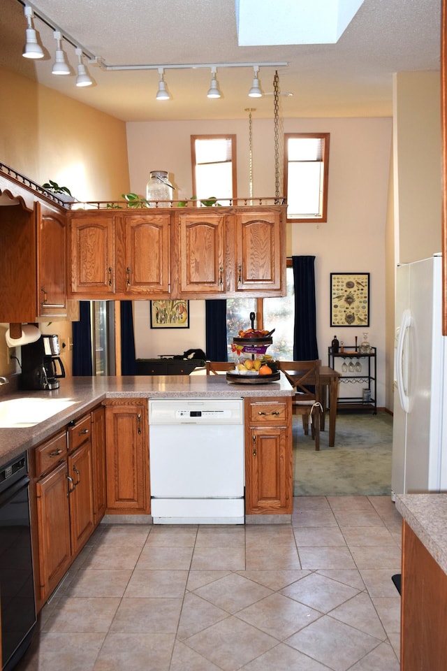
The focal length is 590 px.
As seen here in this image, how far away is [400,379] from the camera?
13.5 feet

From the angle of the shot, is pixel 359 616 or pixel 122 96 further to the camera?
pixel 122 96

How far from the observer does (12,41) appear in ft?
13.0

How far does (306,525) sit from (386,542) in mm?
557

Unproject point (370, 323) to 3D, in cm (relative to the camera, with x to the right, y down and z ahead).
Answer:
(209, -17, 840)

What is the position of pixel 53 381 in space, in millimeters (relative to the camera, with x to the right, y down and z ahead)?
(-1199, 322, 4172)

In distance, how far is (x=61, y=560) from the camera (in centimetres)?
305

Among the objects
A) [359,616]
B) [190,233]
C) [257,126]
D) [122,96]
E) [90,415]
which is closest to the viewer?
[359,616]

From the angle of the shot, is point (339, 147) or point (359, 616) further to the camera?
point (339, 147)

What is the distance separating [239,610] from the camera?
9.44 feet

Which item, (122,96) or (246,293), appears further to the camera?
(122,96)

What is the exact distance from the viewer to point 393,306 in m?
7.88

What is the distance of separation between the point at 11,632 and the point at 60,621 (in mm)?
521

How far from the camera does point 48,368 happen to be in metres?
4.14

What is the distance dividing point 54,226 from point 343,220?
512cm

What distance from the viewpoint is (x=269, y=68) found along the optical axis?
17.0 feet

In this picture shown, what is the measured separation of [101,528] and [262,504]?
1101 millimetres

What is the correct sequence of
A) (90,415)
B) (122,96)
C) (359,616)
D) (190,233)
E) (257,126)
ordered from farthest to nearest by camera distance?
(257,126), (122,96), (190,233), (90,415), (359,616)

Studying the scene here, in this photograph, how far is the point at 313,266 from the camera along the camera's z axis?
27.3ft

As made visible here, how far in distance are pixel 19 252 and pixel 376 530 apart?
2903 millimetres

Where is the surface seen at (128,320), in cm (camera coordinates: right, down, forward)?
(-123, -19, 765)

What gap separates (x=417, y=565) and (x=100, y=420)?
263 cm

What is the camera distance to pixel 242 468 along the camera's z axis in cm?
398
